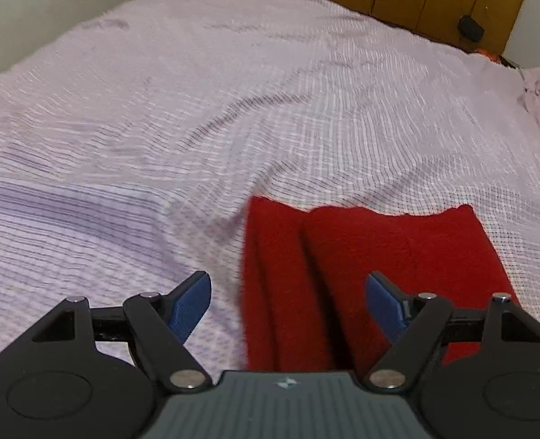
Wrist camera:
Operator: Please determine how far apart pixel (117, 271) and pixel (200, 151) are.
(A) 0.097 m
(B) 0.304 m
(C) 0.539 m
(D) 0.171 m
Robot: (D) 0.171 m
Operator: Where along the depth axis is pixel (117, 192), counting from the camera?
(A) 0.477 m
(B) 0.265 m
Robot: (B) 0.265 m
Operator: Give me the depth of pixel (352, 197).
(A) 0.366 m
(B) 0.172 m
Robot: (A) 0.366 m
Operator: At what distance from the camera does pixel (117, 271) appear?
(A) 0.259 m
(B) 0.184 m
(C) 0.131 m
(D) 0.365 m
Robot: (A) 0.259 m
